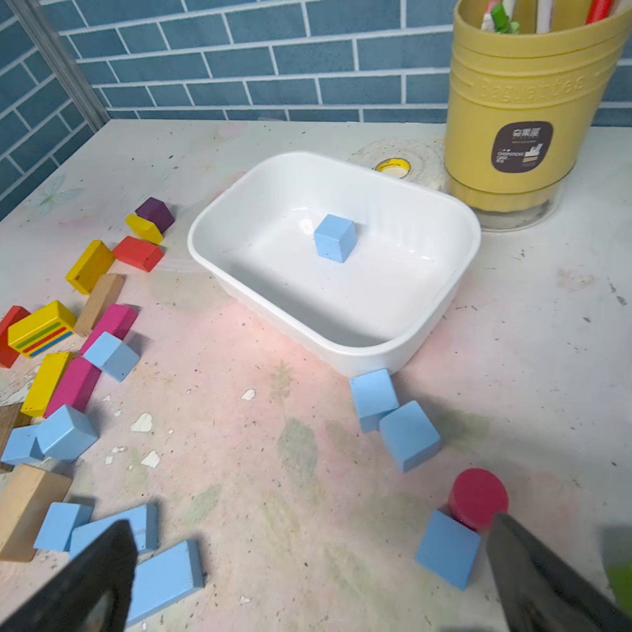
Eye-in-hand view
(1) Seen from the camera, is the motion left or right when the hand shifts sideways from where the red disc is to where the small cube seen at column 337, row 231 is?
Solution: Left.
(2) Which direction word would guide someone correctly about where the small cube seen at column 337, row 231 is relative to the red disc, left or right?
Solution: Left.
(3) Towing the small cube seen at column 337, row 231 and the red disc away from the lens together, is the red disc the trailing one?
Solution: Yes.
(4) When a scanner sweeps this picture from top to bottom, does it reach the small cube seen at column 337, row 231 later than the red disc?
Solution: No.
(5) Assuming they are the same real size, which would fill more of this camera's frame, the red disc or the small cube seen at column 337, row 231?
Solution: The red disc.
